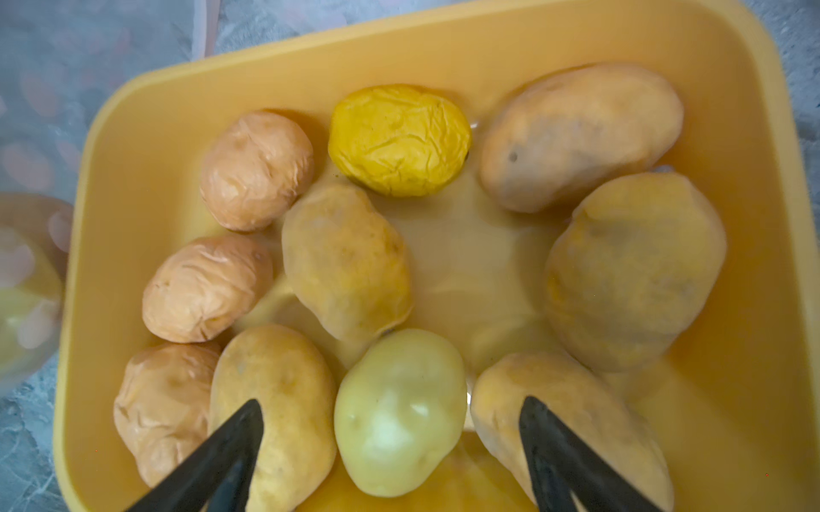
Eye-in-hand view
forward reach from fingertips to the yellow tray seen at x=710, y=61:
7.5 centimetres
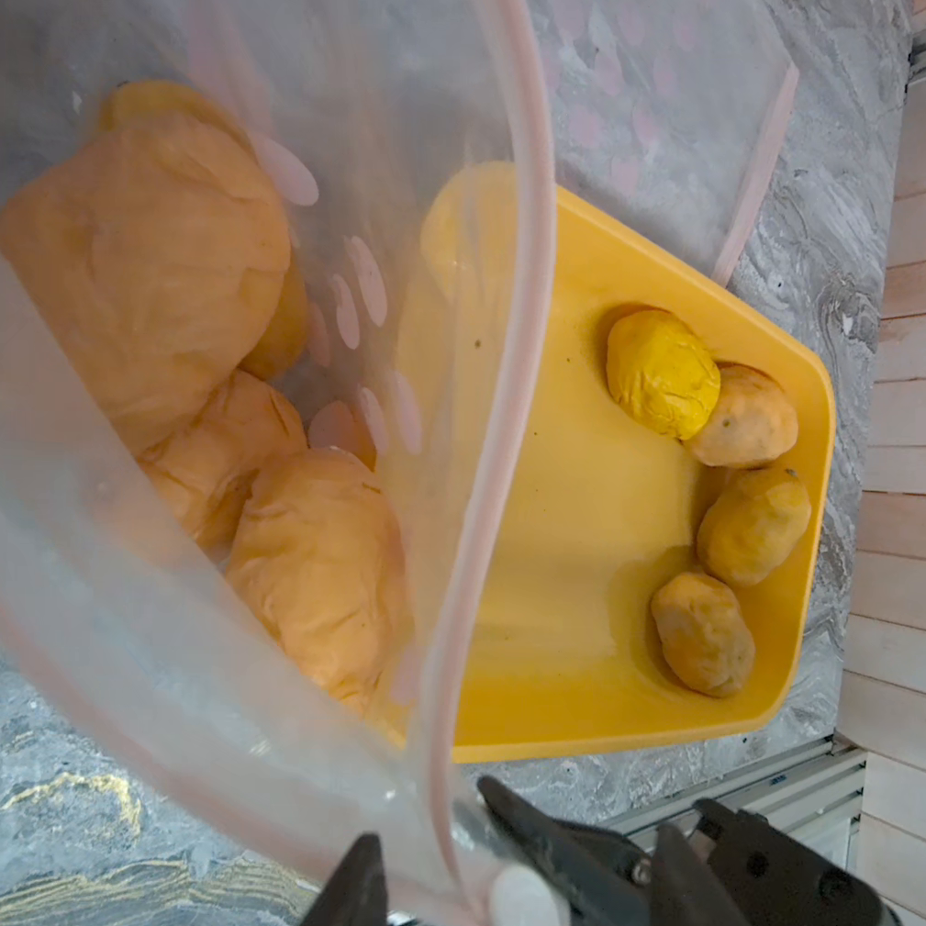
forward reach from fingertips to the yellow tray seen at x=567, y=688:
22.8 centimetres
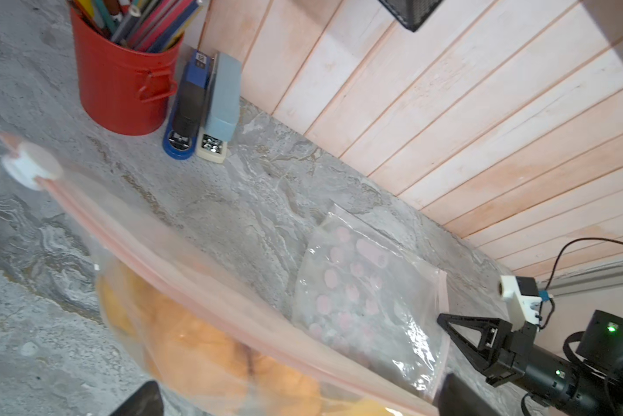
forward reach from fingertips to the red pencil cup seen at x=126, y=79:
24.1 centimetres
